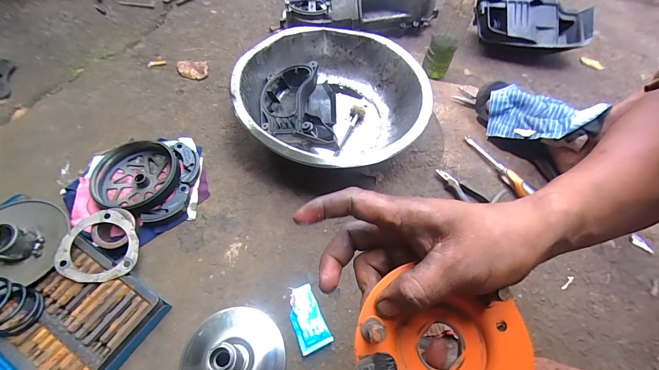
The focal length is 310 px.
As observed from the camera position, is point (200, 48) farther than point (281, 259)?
Yes

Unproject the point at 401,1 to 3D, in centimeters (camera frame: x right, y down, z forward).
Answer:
(17.3, -44.2, 74.8)

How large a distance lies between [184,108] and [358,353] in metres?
0.624

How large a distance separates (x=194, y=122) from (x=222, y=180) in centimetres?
16.3

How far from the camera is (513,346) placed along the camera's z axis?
0.643ft

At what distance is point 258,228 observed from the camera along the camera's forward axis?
0.519m

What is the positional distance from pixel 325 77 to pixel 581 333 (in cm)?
66.1

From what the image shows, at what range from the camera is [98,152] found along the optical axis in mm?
579

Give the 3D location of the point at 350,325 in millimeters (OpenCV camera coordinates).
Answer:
(30, 203, 448)

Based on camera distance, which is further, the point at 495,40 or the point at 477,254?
the point at 495,40

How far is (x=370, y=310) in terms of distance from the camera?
205mm

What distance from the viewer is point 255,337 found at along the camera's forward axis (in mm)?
425

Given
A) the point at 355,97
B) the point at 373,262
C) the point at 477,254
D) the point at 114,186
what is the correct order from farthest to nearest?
the point at 355,97
the point at 114,186
the point at 373,262
the point at 477,254

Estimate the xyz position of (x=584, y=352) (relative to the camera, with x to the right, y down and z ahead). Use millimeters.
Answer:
(371, 243, 451)

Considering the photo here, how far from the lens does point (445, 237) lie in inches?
7.42

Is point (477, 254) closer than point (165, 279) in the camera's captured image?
Yes

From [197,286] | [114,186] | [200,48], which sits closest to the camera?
[197,286]

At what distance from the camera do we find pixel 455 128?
675mm

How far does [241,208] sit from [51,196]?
0.320 m

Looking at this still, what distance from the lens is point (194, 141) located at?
60.6 cm

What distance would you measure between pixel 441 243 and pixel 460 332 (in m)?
0.068

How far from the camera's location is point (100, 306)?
1.356 ft

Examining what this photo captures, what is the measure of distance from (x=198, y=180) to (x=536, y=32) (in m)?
0.846
